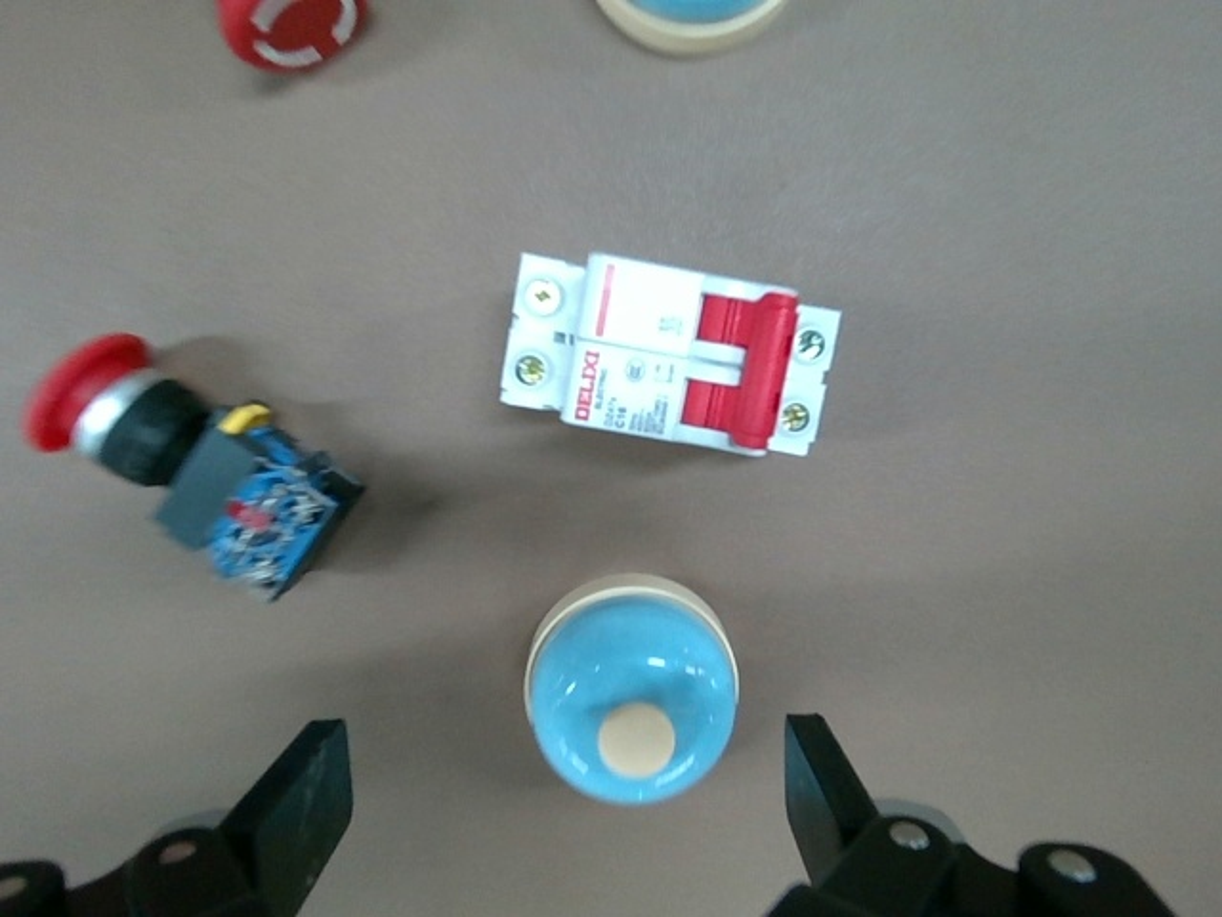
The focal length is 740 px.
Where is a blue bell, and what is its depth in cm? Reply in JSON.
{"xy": [631, 717], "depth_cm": 19.1}
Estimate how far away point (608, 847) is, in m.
0.238
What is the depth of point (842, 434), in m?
0.220
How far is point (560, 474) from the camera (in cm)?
22.1
